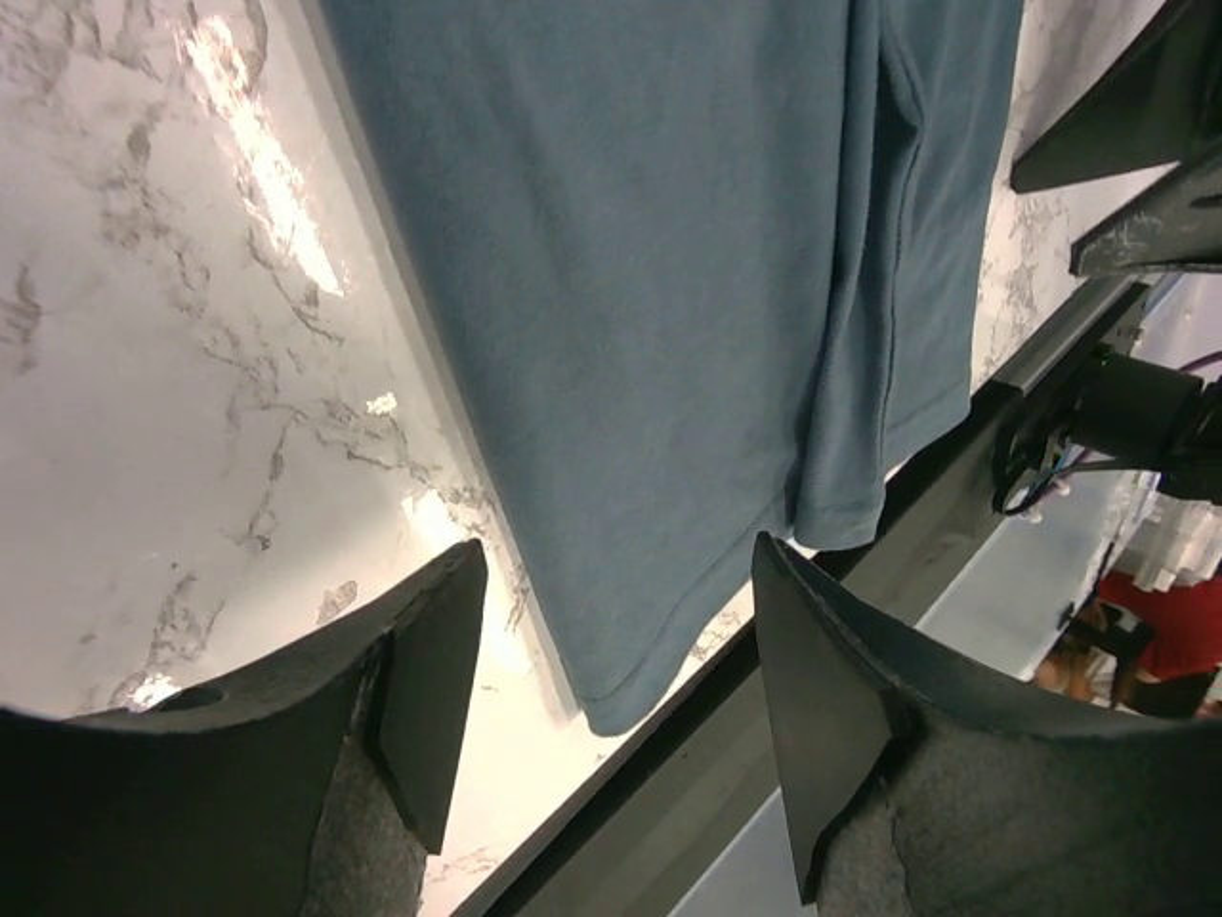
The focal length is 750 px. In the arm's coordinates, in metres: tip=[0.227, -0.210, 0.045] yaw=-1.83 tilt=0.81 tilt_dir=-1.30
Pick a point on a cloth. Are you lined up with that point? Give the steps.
Cloth: at (690, 218)
Where the gripper would land, going straight down: (502, 480)
Gap right in the image ≈ 0.061 m
Gap up in the image ≈ 0.051 m
Image right, in the arm's axes = (cos(yaw), sin(yaw)) = (cos(-1.83), sin(-1.83)) = (-0.256, -0.967)
Image up, in the arm's axes = (-sin(yaw), cos(yaw)) = (0.967, -0.256)
Move = gap right · image right + gap up · image up = 0.061 · (-0.256, -0.967) + 0.051 · (0.967, -0.256) = (0.034, -0.072) m
New position = tip + move = (0.227, -0.210) + (0.034, -0.072) = (0.261, -0.282) m
Distance to move = √(0.034² + (-0.072)²) = 0.080 m
Lined up (within 0.02 m)? 0.080 ≥ 0.02, so no
